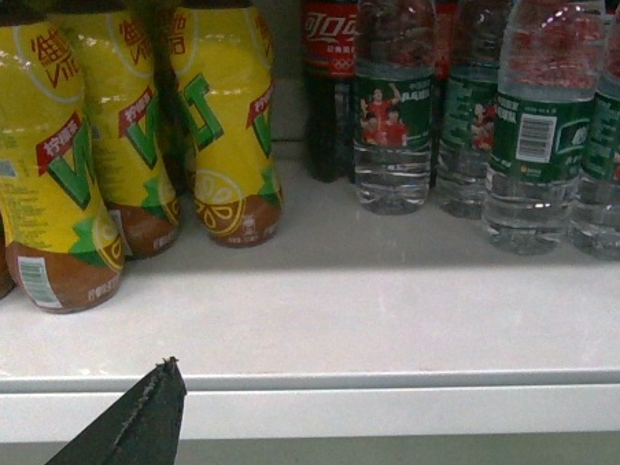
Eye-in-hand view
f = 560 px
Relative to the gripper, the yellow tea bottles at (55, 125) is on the left.
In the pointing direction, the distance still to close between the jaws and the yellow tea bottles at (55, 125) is 0.22 metres.
